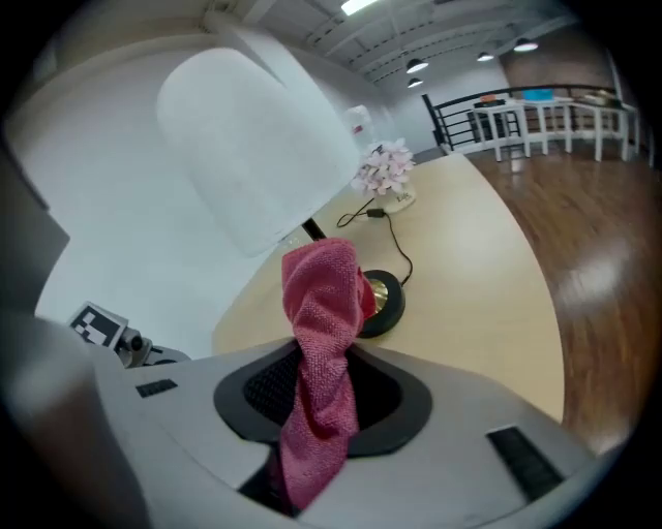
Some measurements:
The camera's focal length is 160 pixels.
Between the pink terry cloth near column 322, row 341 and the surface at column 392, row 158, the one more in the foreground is the pink terry cloth near column 322, row 341.
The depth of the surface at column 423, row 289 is 23.2 cm.
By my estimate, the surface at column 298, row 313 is 9.8 cm from the camera.
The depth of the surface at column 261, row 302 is 52.7 cm.
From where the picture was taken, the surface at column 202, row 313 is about 58.2 cm away.
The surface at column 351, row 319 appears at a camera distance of 9.6 cm.
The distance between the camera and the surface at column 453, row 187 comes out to 35.8 cm.
